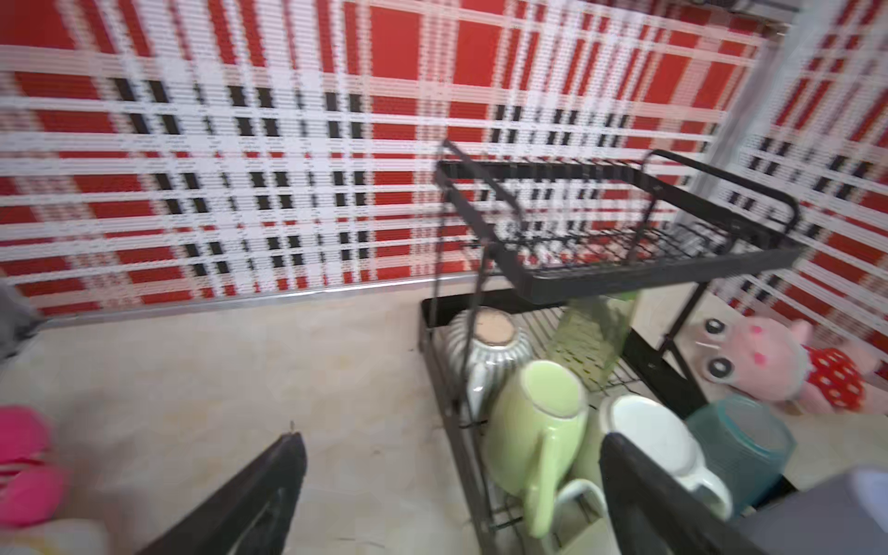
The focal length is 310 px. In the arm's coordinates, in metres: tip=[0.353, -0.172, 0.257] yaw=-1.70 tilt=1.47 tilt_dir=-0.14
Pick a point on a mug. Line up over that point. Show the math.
Mug: pixel (538, 415)
Spot straight below the gripper: below the picture
Offset right in the picture ≈ 0.086 m
Offset up in the picture ≈ 0.100 m
Picture right, in the arm's axes = (cos(yaw), sin(yaw)) = (cos(-1.70), sin(-1.70)) = (-0.129, -0.992)
Picture up, in the arm's axes = (-sin(yaw), cos(yaw)) = (0.992, -0.129)
Move = offset right × picture right + offset up × picture up = 0.086 × (-0.129, -0.992) + 0.100 × (0.992, -0.129) = (0.088, -0.098) m
Goal = tip + move = (0.353, -0.172) + (0.088, -0.098) = (0.441, -0.270) m
Distance to move = √(0.088² + (-0.098)²) = 0.132 m
Lined up already (within 0.02 m)? 0.132 ≥ 0.02, so no
